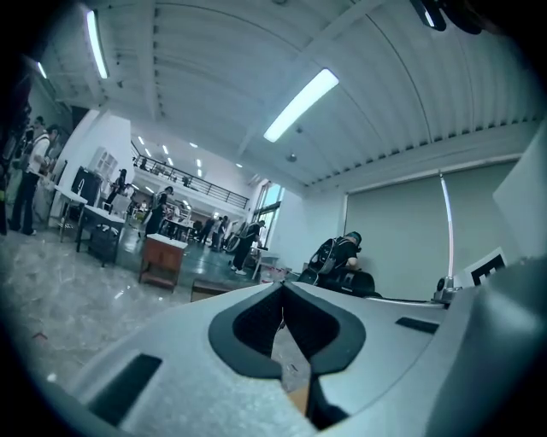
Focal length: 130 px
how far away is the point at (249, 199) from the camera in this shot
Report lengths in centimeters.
Estimated at 587cm.
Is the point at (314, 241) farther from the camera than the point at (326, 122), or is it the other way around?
The point at (314, 241), it's more distant.
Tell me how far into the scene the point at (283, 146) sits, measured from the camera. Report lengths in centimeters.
222cm from the camera.
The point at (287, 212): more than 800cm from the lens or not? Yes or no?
no
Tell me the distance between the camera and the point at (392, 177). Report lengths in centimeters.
The camera is 166cm from the point at (392, 177).
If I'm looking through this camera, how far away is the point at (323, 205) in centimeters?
288cm or so.
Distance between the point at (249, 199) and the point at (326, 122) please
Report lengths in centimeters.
Around 481cm.
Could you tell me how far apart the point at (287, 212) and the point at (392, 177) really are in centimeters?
Roughly 288cm.
